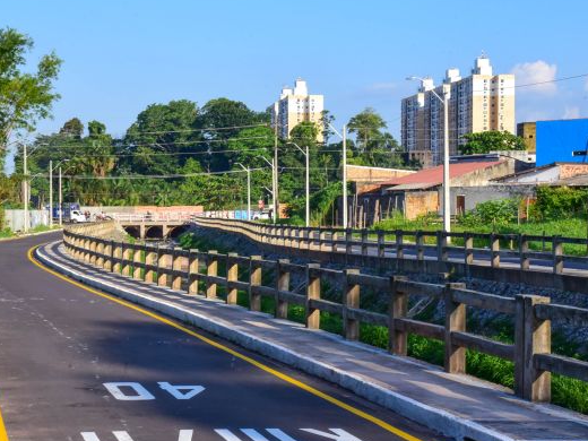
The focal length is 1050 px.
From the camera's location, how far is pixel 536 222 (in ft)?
216

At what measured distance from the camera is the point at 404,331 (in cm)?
1511

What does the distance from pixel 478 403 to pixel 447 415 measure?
0.96 meters

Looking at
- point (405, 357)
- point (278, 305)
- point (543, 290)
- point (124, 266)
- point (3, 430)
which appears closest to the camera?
point (3, 430)

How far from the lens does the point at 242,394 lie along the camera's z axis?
13.0 m

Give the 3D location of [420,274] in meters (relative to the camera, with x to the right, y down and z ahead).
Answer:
(4.18, 1.78, 34.81)

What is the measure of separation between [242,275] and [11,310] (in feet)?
92.4

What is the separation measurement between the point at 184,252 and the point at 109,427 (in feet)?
52.1

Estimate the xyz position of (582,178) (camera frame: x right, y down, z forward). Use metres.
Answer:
(19.02, -2.79, 69.13)

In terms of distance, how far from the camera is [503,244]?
151 feet

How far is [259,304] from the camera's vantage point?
21.7 metres

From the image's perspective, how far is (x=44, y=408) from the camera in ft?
39.4

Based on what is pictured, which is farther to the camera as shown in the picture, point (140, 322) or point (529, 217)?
point (529, 217)

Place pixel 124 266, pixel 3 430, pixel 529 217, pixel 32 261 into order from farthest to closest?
pixel 529 217 > pixel 32 261 > pixel 124 266 > pixel 3 430

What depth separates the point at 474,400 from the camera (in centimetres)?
1167

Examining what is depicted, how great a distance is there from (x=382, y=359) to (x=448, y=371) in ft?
5.18

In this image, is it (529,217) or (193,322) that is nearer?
(193,322)

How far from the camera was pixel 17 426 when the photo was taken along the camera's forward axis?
36.0ft

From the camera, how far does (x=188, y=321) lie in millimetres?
21213

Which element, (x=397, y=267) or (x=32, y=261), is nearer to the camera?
(x=397, y=267)

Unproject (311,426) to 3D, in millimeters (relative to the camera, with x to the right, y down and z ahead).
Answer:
(184, 2165, 11004)

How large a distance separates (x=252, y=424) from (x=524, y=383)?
10.1ft

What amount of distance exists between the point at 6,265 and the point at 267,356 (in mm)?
31704
